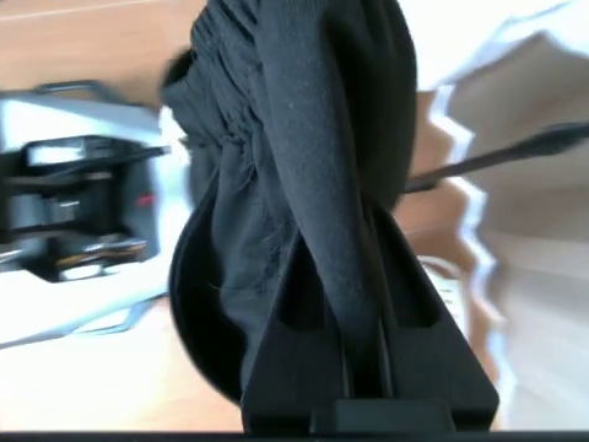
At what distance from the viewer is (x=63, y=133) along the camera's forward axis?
98.9 cm

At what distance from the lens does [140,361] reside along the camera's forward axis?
3.709ft

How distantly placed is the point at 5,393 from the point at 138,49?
1.000m

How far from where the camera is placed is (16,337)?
98.0 cm

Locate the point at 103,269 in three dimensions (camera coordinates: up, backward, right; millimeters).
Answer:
(-119, -994, -469)

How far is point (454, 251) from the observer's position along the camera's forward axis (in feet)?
3.923

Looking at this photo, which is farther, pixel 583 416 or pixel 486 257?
pixel 486 257

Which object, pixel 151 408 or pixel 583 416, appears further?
pixel 151 408

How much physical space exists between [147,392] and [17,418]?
1.102 ft

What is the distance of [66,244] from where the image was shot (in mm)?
979

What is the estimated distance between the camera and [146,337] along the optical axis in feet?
3.672

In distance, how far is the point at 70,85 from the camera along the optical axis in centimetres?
109.8

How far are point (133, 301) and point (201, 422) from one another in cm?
46.3

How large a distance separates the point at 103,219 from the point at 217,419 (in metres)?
0.680

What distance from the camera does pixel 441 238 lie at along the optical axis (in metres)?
1.192

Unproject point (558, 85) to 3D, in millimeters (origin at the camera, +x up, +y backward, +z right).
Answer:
(288, -808, 560)

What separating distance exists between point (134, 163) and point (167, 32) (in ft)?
1.387

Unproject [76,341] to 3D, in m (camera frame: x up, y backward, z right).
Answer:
(-0.329, -1.100, -0.593)

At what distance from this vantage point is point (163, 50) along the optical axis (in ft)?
3.701

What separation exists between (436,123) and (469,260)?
0.437m

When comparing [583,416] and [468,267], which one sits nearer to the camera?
[583,416]
